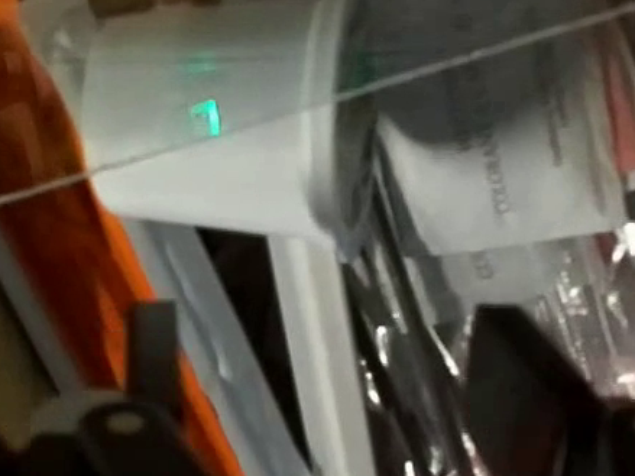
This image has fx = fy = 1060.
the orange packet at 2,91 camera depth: 20.3 cm
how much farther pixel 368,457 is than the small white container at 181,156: 7.9 cm
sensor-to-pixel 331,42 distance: 16.7 cm
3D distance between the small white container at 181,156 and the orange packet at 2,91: 5.2 cm
